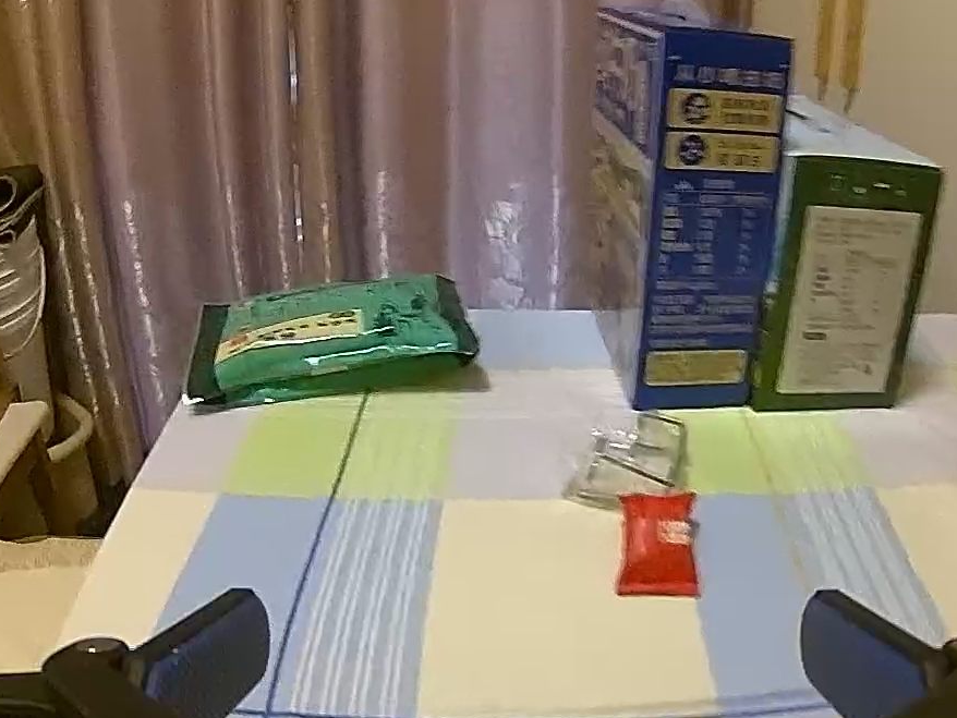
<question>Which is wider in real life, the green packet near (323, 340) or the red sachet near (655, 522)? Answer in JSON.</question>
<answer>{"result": "green packet"}</answer>
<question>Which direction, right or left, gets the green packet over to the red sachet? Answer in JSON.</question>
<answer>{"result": "right"}</answer>
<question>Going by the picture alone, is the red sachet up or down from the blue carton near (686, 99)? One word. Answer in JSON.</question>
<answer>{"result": "down"}</answer>
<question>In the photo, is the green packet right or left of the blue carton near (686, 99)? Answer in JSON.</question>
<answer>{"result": "left"}</answer>
